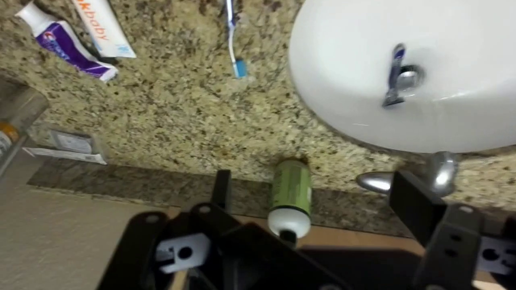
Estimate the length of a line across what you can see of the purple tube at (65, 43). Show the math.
Actual span ≈ 3.9 cm
Endpoints: (58, 56), (73, 32)
Span in the image = √((73 - 58)² + (56 - 32)²) = 28 px
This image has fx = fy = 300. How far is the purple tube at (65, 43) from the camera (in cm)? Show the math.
Depth = focal length × actual span / span in the image = 300 × 3.9 / 28 = 41.8 cm
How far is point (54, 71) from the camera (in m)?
0.479
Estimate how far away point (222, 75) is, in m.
0.428
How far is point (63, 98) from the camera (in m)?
0.523
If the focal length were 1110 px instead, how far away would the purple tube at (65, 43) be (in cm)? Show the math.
Depth = focal length × actual span / span in the image = 1110 × 3.9 / 28 = 154.6 cm
